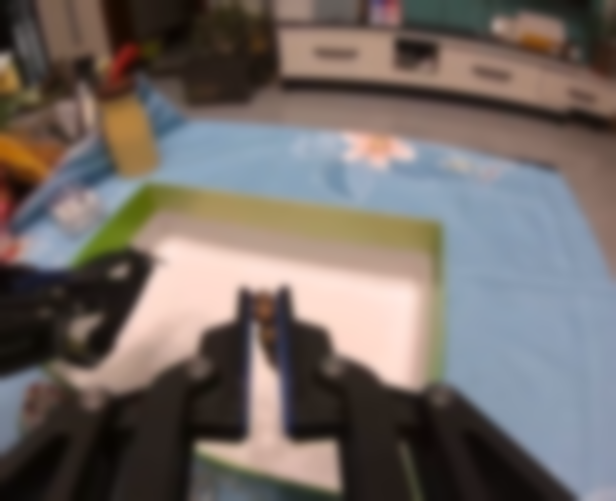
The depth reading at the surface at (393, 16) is 1.4 m.
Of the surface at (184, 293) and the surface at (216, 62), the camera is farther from the surface at (216, 62).
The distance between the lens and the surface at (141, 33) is 2.4 m.
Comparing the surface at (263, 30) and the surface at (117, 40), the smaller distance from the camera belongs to the surface at (263, 30).
